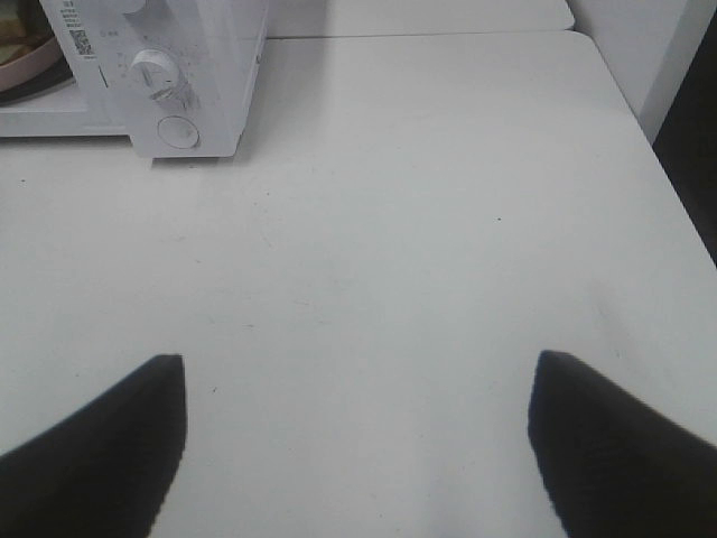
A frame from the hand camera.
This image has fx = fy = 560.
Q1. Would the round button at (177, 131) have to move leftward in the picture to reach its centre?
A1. no

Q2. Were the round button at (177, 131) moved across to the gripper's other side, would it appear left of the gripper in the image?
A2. no

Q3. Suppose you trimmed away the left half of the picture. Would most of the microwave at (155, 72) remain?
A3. no

